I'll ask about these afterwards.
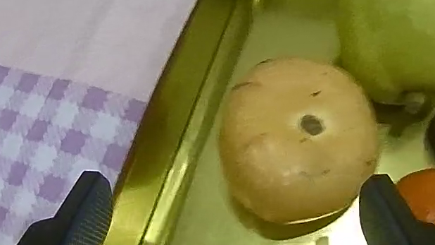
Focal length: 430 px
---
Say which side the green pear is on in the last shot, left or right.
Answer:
Right
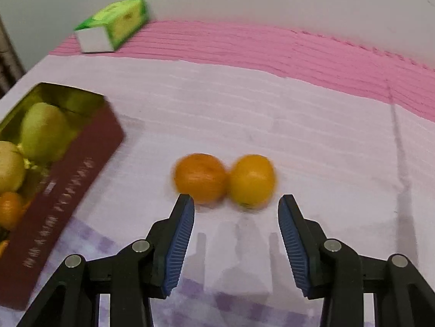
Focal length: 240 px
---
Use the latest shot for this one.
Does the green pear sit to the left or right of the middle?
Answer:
Left
